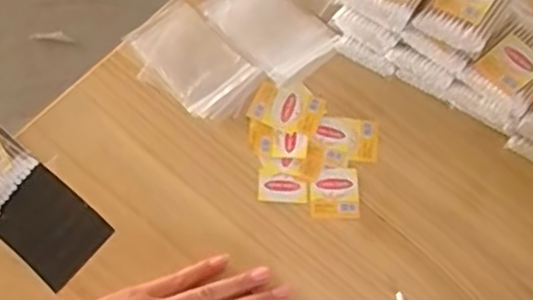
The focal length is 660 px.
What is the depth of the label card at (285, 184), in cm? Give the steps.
Endpoints: (257, 184), (307, 188)
True span ~ 4.1 cm
Span in the image = sqrt((307 - 257)**2 + (188 - 184)**2) = 50 px
Depth = focal length * true span / span in the image = 660 * 4.1 / 50 = 54.1 cm
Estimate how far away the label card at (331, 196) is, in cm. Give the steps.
Endpoints: (336, 167), (336, 217)
True span ~ 4.0 cm
Span in the image = 217 - 167 = 50 px
Depth = focal length * true span / span in the image = 660 * 4.0 / 50 = 52.8 cm
